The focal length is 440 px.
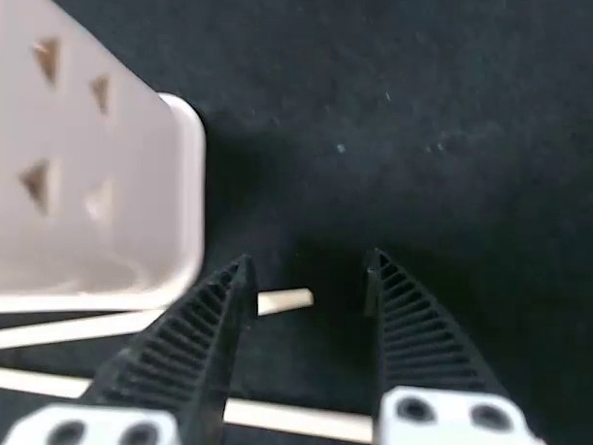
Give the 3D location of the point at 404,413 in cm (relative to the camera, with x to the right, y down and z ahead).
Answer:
(1.9, 3.3, 7.8)

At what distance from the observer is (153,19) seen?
0.18 metres

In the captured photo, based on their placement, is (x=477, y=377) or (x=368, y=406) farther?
(x=368, y=406)

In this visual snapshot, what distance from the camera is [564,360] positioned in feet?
0.39

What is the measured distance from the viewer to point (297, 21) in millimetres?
157

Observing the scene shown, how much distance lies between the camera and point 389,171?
0.14m

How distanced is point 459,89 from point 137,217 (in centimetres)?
10.6

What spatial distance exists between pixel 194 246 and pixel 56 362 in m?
0.07

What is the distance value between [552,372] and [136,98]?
0.460 ft

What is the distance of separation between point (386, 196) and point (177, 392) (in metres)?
0.08

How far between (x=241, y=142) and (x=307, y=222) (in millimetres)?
39

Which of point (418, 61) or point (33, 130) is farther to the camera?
point (418, 61)

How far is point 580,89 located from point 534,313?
0.213 ft

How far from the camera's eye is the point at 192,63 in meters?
0.17

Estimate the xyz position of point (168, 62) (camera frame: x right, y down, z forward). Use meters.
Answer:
(-0.050, -0.062, 0.171)

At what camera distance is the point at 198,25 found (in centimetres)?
16.9

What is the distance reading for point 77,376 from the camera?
15.8 centimetres

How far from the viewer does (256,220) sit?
15.1 centimetres

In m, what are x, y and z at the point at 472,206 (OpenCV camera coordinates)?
(0.052, -0.005, 0.131)

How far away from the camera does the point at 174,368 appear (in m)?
0.09
